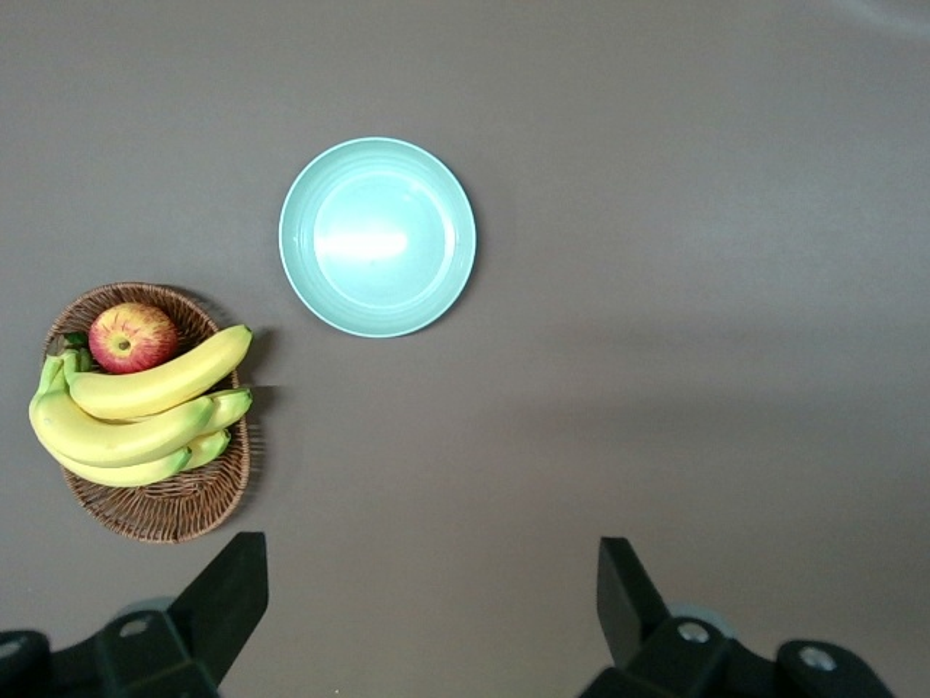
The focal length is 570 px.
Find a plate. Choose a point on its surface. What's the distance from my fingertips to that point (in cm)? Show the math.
Where the fingertips would meet: at (434, 568), depth ≈ 16.4 cm
Plate: at (375, 214), depth ≈ 58.0 cm
Forward = object depth − fingertip depth = 58.0 − 16.4 = 41.6 cm
Right of the fingertips ≈ -8.6 cm
Down from the fingertips ≈ -20.7 cm
Total distance = √(forward² + right² + down²) = √(41.6² + (-8.6)² + (-20.7)²) = 47.3 cm
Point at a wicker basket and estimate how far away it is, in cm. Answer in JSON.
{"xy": [176, 509], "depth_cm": 61.8}
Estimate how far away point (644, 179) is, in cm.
58.0
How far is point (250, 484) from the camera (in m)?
0.627
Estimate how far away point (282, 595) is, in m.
0.644
